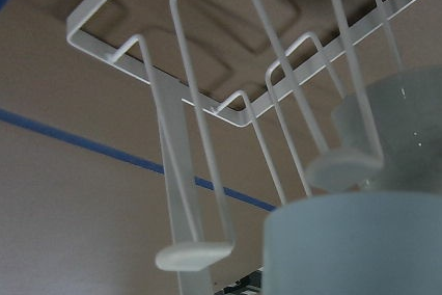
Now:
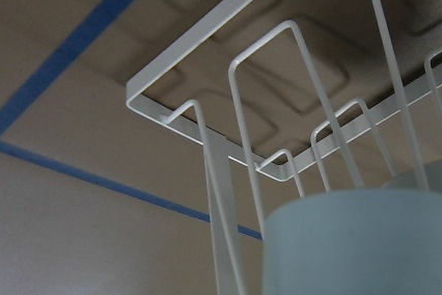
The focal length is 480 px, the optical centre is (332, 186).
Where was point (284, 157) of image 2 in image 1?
[241, 100]
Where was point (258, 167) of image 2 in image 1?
[215, 111]
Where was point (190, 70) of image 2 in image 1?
[133, 4]
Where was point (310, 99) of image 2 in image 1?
[262, 36]
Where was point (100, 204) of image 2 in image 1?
[58, 158]
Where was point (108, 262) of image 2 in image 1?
[75, 223]
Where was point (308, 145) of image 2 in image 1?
[265, 89]
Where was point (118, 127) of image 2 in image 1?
[66, 70]
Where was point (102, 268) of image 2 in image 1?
[70, 230]
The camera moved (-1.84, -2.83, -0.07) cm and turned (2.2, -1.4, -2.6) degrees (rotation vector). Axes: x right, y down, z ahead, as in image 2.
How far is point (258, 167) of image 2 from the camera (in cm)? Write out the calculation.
Same point in image 1: (215, 111)
Lens distortion: small
Corrected for the turn = (215, 111) rotated by (-2.2, 1.4, 2.6) degrees = (231, 125)
Disparity in y = 125 - 167 = -42 px
Pixels from centre = 125 - 186 = -61 px
Depth = (focal length · move down - pixels from centre · move ahead) / disparity = (480 · (-2.83) - (-61) · (-0.07)) / (-42) = (-1358.4 - 4.27) / (-42) = -1362.67 / (-42) = 32.4 cm
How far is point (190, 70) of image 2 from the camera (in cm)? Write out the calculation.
Same point in image 1: (133, 4)
Lens distortion: small
Corrected for the turn = (133, 4) rotated by (-2.2, 1.4, 2.6) degrees = (157, 18)
Disparity in y = 18 - 70 = -52 px
Pixels from centre = 18 - 186 = -168 px
Depth = (focal length · move down - pixels from centre · move ahead) / disparity = (480 · (-2.83) - (-168) · (-0.07)) / (-52) = (-1358.4 - 11.76) / (-52) = -1370.16 / (-52) = 26.3 cm
